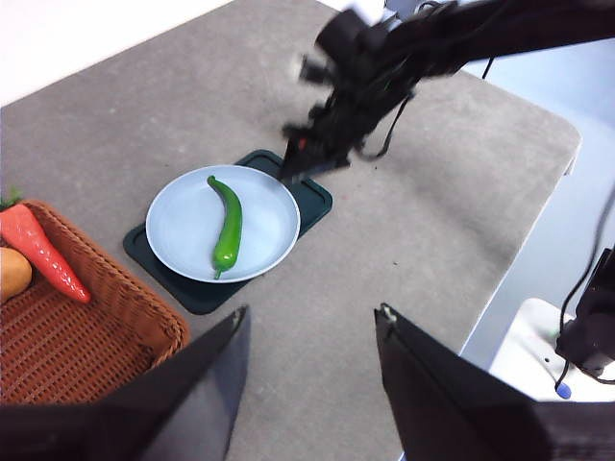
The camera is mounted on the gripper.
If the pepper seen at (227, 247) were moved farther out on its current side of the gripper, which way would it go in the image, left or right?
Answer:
left
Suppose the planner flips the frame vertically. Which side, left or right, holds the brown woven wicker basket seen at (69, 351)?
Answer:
left
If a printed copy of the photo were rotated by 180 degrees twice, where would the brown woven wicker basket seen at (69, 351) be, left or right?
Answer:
left
